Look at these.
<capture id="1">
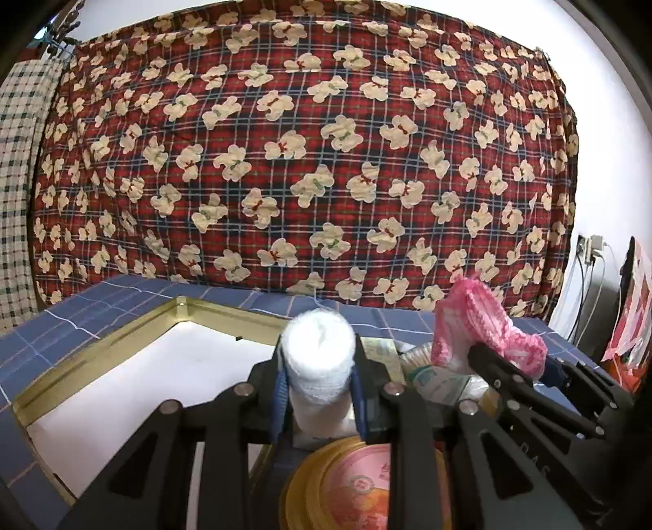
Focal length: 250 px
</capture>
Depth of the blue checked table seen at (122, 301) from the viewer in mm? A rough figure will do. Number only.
354
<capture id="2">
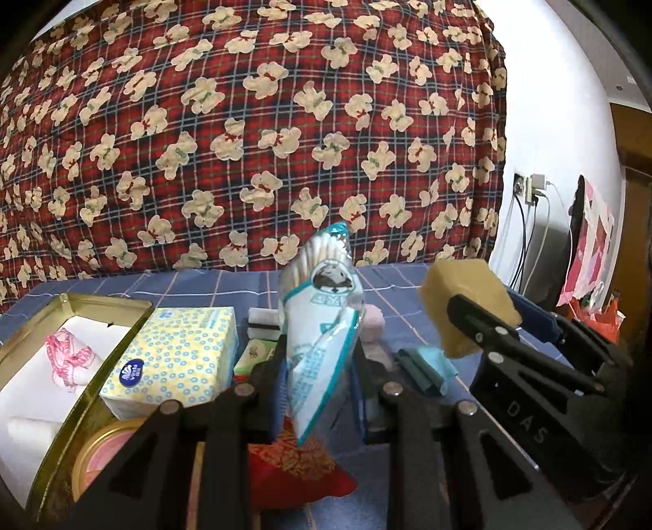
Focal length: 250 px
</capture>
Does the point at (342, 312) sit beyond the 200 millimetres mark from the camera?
no
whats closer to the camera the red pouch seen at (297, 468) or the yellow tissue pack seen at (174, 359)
red pouch
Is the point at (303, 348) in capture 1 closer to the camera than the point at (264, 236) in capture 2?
yes
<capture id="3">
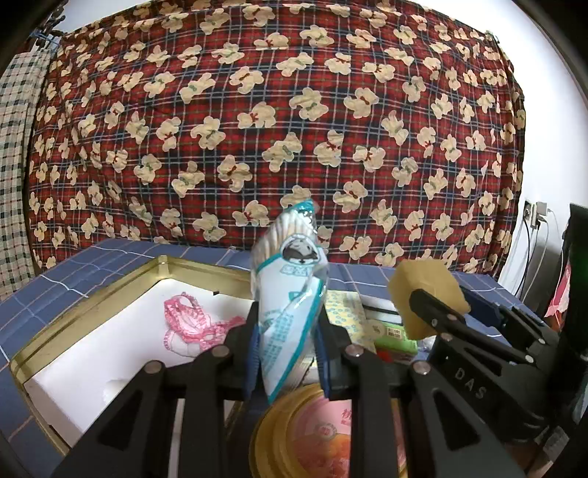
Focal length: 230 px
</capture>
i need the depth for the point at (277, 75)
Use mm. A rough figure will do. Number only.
352
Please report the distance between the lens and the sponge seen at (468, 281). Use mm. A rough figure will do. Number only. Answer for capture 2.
147
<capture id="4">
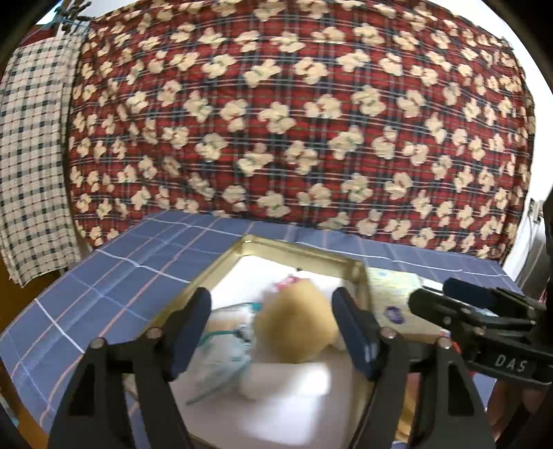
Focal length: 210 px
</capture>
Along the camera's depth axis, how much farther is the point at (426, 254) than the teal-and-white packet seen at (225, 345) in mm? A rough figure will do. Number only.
301
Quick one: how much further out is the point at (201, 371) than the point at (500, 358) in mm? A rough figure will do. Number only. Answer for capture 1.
123
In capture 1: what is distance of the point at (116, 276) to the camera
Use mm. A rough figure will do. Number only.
468
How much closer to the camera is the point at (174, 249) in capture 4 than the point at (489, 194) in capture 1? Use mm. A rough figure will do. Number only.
80
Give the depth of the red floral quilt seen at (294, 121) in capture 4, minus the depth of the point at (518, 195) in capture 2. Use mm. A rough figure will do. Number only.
-184
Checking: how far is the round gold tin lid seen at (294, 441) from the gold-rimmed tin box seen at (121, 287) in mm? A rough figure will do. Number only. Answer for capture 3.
260
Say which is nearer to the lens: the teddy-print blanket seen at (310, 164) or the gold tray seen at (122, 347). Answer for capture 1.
gold tray
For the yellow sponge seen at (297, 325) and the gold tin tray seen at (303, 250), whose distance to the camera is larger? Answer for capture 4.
gold tin tray
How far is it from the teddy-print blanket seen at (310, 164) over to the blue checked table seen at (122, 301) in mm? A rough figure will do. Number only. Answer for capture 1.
431
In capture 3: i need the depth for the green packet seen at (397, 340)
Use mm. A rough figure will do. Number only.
219
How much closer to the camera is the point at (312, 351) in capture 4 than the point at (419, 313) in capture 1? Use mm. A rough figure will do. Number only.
343
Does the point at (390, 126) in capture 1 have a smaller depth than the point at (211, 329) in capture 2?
no
